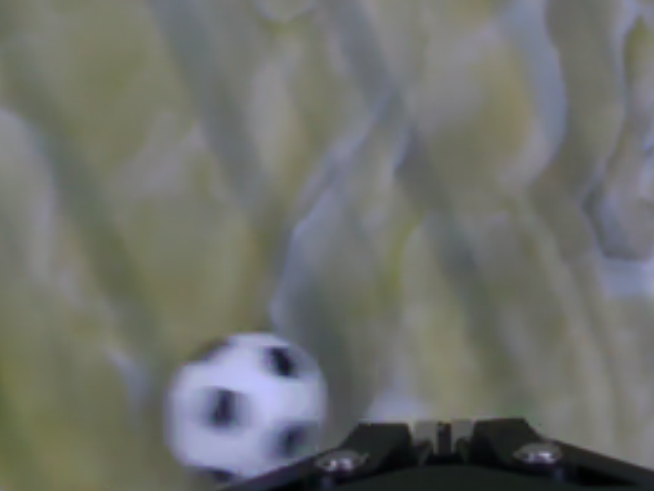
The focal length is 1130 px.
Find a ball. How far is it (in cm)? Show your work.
Position in the image: (246, 402)
Edge pixels: (169, 407), (324, 407)
Size in pixels = 324 - 169 = 155 px
Actual size ≈ 3.9 cm
Depth = focal length * actual size / size in pixels = 1130 * 3.9 / 155 = 28.4 cm
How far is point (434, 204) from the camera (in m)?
0.29
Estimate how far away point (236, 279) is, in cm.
28.8
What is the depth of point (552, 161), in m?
0.30
